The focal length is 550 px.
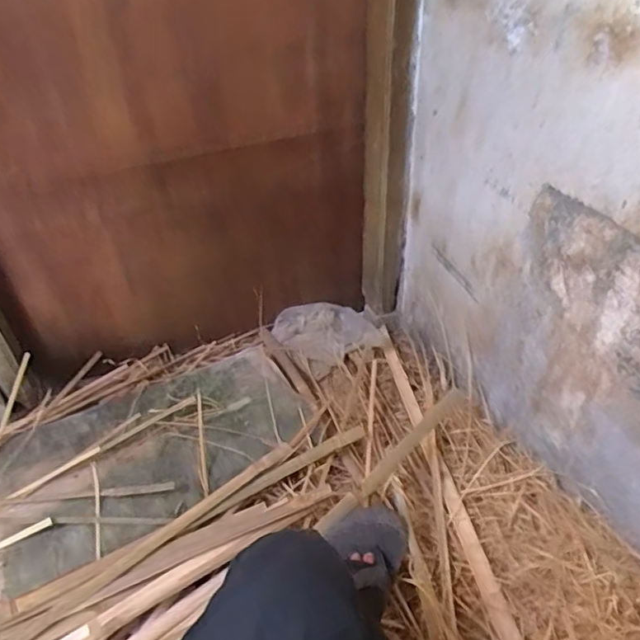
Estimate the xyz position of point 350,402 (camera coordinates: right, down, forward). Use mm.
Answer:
(66, 180, 1178)

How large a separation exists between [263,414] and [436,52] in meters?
0.713

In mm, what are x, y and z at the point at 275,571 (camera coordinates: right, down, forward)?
(-33, 192, 412)

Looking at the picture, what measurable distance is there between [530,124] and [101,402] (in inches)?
37.84

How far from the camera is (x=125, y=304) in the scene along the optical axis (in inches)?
48.10

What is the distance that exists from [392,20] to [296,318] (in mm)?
681

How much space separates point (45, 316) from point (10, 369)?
13.9cm

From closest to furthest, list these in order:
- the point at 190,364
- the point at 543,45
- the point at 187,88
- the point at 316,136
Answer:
1. the point at 543,45
2. the point at 187,88
3. the point at 316,136
4. the point at 190,364

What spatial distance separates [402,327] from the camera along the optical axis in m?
1.372

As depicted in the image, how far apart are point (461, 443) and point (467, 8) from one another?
0.716 metres

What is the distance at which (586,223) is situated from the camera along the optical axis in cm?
70.7

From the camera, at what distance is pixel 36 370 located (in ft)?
3.975

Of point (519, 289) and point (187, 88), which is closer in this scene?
point (519, 289)

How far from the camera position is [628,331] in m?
0.683

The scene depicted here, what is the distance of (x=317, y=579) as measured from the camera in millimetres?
417

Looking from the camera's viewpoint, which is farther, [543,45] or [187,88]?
[187,88]

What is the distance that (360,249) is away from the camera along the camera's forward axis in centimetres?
133.6

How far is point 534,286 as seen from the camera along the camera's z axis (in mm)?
846

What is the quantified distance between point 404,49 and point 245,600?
0.959m

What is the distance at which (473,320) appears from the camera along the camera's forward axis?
1048mm

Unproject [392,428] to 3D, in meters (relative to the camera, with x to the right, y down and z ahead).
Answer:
(0.151, 0.224, 1.121)

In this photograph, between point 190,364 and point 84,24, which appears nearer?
point 84,24

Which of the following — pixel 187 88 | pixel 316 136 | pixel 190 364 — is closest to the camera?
pixel 187 88
